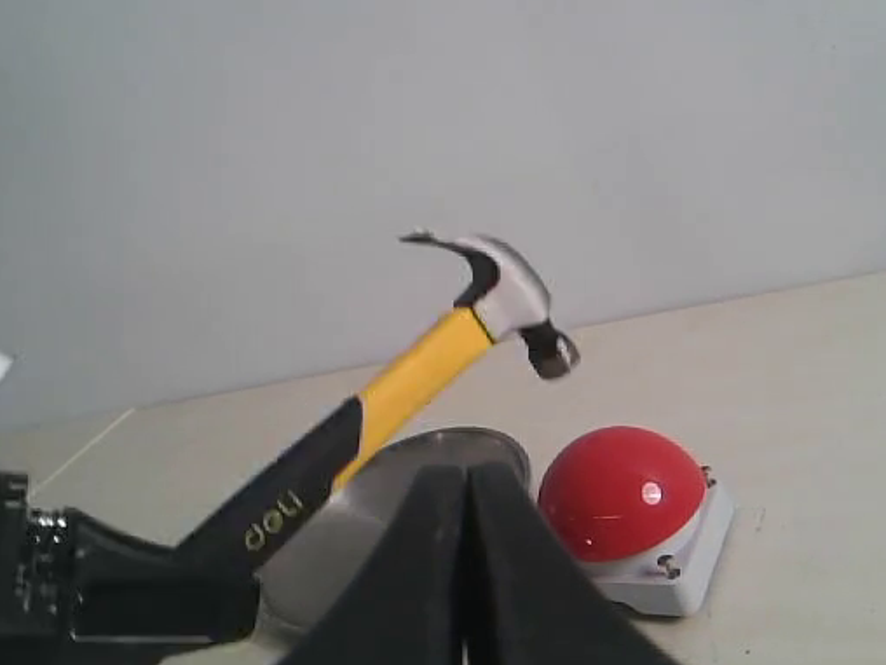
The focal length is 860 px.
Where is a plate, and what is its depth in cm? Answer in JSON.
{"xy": [494, 447], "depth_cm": 62.2}
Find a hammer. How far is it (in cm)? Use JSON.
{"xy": [426, 365], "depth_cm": 37.8}
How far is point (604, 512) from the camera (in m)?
0.44
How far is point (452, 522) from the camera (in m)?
0.10
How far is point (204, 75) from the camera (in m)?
0.80
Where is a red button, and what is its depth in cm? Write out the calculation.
Pixel: (627, 494)
Endpoints: (578, 437), (707, 591)
Size in pixels = sqrt((707 - 578)**2 + (591 - 437)**2) = 201 px
Actual size ~ 9.9 cm
Depth = focal length * actual size / size in pixels = 860 * 9.9 / 201 = 42.4 cm
